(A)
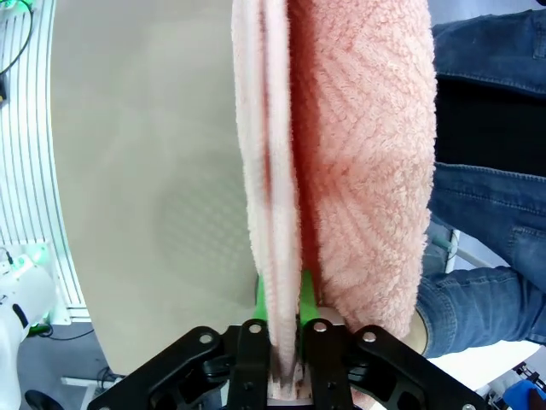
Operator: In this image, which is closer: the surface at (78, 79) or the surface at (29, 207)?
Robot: The surface at (78, 79)
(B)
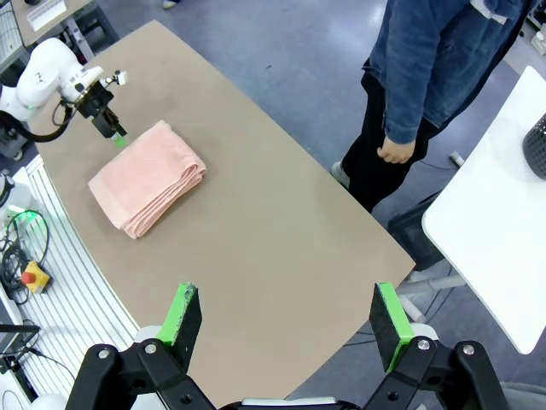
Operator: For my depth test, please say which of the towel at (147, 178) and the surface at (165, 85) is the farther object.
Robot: The surface at (165, 85)
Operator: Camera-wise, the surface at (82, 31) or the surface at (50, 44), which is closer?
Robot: The surface at (50, 44)
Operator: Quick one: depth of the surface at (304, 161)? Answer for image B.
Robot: 780 millimeters
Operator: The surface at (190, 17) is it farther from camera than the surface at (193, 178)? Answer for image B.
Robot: Yes
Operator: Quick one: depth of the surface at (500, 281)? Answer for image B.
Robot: 706 millimeters
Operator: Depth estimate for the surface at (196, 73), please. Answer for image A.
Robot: 479 millimeters
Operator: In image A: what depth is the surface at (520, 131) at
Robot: 274 millimeters
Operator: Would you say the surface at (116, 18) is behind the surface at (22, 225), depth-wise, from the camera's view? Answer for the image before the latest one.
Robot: No
